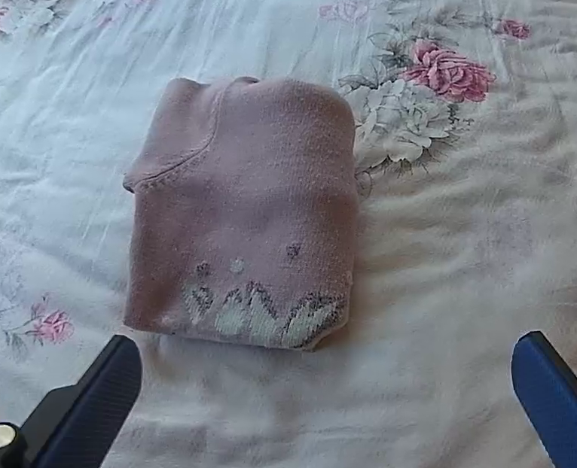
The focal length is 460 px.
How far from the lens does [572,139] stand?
489mm

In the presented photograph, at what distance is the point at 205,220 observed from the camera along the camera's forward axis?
1.364 ft

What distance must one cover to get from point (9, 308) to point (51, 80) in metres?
0.389

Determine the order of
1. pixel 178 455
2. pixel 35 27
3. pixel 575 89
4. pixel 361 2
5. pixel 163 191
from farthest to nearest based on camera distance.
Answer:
pixel 35 27
pixel 361 2
pixel 575 89
pixel 163 191
pixel 178 455

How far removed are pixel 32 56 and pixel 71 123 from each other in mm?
233

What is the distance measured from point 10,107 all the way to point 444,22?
0.694m

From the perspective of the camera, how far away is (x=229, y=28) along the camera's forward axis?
0.630 m

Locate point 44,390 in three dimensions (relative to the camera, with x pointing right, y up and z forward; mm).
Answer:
(-247, -159, 399)

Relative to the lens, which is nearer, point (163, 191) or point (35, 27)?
point (163, 191)

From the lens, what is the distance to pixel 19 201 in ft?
1.723

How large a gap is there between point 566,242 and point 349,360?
0.855 feet

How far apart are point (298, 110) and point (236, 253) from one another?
0.464 feet

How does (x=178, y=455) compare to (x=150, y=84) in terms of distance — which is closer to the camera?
(x=178, y=455)

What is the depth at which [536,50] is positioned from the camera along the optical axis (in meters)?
0.584

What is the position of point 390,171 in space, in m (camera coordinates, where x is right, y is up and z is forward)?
(0.110, 0.068, 0.486)

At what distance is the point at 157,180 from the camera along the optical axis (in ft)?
1.381

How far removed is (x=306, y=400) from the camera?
1.259 ft

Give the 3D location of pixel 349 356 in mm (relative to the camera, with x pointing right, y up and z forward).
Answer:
(53, -110, 399)

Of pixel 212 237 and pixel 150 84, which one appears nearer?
pixel 212 237

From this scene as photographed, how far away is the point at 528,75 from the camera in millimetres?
556

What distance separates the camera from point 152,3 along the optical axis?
677 mm

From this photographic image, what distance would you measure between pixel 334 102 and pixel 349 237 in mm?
126

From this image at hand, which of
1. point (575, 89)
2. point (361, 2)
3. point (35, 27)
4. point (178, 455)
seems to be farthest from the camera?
point (35, 27)
